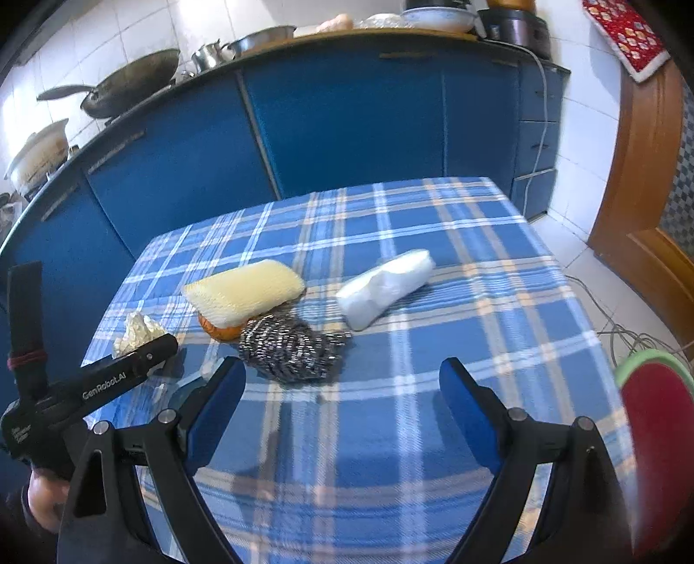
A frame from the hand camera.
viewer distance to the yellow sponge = 17cm
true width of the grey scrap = 4cm
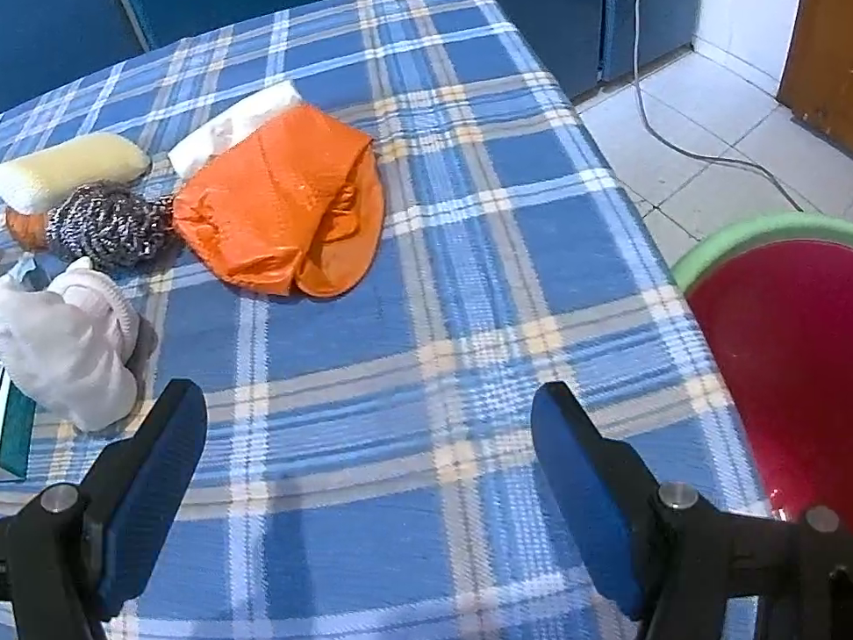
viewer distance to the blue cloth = 13cm
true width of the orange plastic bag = 9cm
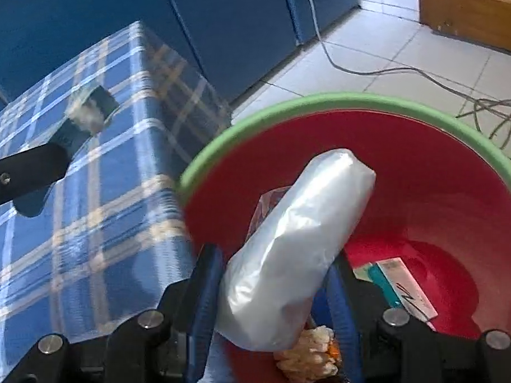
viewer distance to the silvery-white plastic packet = 10cm
